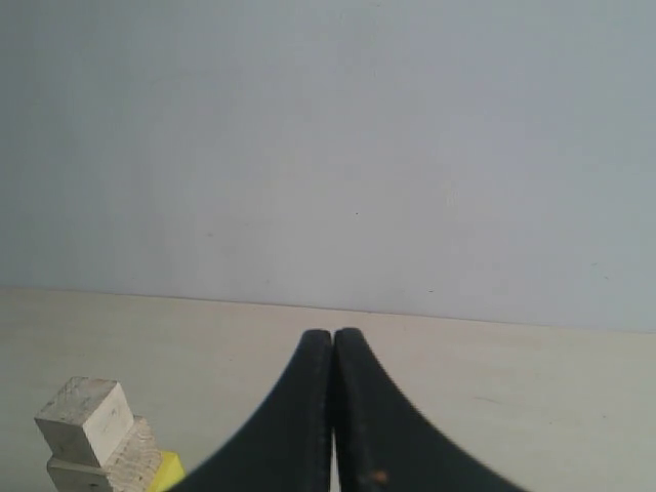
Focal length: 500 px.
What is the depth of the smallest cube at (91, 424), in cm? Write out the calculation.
Actual size ≈ 5.4 cm
Edge pixels: (58, 393), (115, 447)
Size in the image = √((115 - 58)² + (447 - 393)²) = 79 px
Depth = focal length · actual size / size in the image = 500 · 5.4 / 79 = 34.2 cm
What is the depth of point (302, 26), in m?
0.567
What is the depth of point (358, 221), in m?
0.669
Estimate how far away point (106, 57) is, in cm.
66.2
